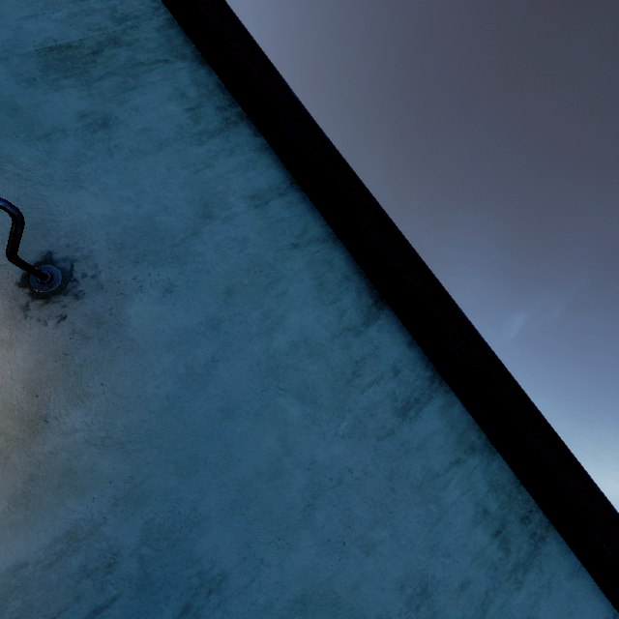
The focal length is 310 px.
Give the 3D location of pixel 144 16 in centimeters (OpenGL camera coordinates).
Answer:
(-91, 161, -171)

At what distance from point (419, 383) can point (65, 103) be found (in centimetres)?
215

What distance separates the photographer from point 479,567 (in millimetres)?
1312

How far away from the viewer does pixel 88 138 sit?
1454mm

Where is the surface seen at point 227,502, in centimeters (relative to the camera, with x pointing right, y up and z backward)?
(-31, -74, -118)

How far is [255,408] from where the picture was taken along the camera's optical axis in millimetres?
1294

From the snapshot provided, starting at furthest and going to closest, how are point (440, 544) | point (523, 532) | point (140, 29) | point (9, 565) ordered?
1. point (140, 29)
2. point (523, 532)
3. point (440, 544)
4. point (9, 565)

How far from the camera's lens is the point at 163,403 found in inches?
48.4

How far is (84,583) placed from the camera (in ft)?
3.41

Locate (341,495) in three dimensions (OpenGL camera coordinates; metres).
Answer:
(0.13, -0.77, -1.27)

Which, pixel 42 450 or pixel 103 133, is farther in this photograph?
pixel 103 133

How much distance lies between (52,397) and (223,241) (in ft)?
2.98

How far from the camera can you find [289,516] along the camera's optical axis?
1.21 meters

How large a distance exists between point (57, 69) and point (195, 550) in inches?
88.4

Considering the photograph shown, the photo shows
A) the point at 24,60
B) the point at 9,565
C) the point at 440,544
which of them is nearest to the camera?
the point at 9,565

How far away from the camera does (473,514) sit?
4.48 feet

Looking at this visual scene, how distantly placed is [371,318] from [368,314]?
27 mm

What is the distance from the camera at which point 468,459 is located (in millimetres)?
1425

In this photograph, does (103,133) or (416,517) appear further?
(103,133)

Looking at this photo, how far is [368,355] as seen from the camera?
1.46m

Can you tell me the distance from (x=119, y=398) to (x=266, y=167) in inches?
50.0

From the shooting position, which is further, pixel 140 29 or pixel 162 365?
pixel 140 29

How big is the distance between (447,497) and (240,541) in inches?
35.0
